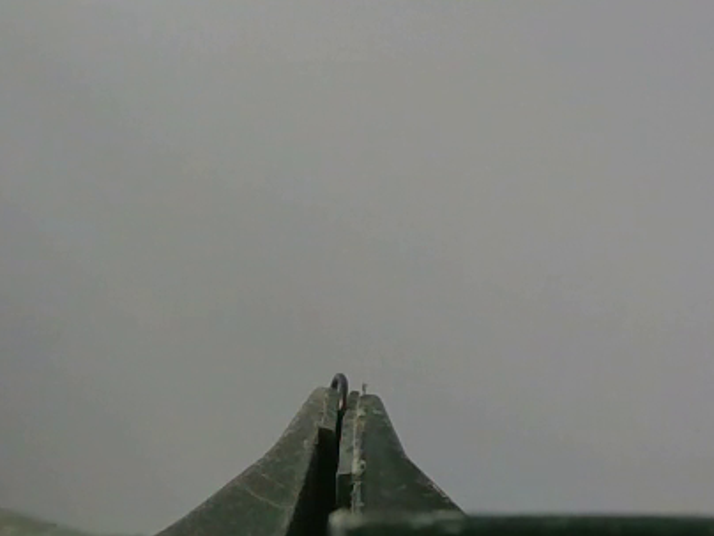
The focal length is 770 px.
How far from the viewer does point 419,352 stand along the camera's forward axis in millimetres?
644

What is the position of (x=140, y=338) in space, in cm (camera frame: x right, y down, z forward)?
(-21.3, 7.1, 76.0)

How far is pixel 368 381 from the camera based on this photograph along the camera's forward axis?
67.7 centimetres

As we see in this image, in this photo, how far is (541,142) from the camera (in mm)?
529

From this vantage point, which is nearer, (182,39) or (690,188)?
(690,188)

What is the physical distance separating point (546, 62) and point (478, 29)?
0.050 meters

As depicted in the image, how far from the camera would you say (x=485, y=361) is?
24.57 inches

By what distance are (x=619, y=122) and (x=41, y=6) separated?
460 mm

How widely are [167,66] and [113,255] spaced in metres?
0.200

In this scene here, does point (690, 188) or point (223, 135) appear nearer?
point (690, 188)

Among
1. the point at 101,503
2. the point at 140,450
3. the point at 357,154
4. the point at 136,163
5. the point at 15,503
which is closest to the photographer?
the point at 357,154

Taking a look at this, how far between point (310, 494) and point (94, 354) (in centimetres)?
75.4

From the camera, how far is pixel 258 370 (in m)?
0.719

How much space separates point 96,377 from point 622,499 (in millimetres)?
535

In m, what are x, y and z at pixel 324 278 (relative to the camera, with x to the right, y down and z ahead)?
(-0.027, 0.010, 0.648)

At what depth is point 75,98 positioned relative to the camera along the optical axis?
66.2 cm

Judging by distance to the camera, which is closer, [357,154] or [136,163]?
[357,154]

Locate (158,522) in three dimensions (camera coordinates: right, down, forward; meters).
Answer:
(-0.230, 0.295, 0.876)

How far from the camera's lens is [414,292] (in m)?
0.620

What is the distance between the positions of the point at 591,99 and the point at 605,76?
0.055ft

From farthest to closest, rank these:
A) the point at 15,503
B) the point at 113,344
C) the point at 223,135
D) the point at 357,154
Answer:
the point at 15,503
the point at 113,344
the point at 223,135
the point at 357,154

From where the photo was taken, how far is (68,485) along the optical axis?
908mm

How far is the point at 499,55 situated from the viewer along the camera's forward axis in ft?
1.687
